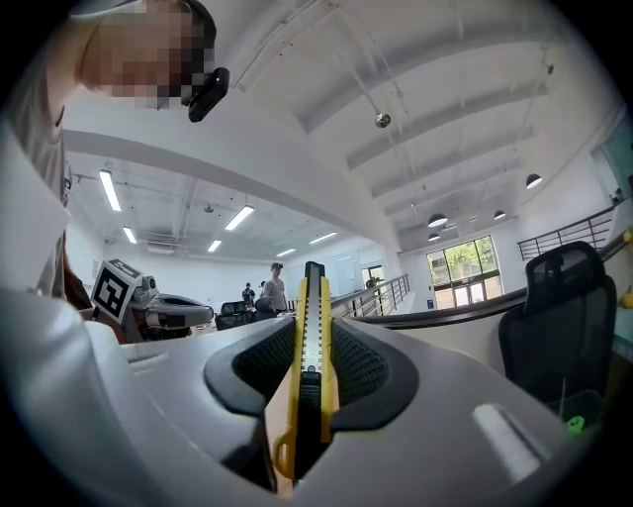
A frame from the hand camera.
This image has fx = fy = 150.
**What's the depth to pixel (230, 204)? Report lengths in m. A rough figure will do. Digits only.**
3.8

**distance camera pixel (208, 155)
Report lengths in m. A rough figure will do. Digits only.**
0.9

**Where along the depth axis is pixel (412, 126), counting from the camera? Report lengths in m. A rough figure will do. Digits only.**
2.1

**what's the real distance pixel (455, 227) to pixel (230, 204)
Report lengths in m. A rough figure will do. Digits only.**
8.2

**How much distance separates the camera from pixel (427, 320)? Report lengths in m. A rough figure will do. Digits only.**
0.5

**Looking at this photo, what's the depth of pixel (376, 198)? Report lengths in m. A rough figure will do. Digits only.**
4.3

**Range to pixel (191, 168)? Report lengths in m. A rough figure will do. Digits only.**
0.9

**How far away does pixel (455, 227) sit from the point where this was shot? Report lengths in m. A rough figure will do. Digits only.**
4.8

